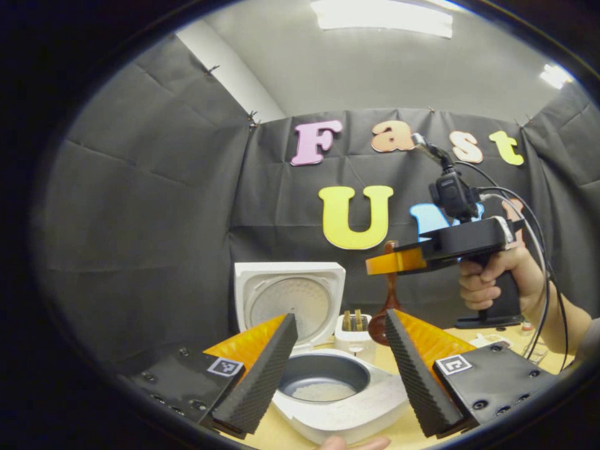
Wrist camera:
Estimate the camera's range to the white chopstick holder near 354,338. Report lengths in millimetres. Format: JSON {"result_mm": 490}
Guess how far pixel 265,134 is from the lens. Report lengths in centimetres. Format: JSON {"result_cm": 119.4}
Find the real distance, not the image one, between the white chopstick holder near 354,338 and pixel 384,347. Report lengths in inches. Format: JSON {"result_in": 12.1}
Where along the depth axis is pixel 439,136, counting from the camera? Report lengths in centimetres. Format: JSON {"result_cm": 82.6}
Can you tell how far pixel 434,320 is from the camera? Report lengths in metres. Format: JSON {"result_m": 0.665}
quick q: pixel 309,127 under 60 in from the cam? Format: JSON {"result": true}
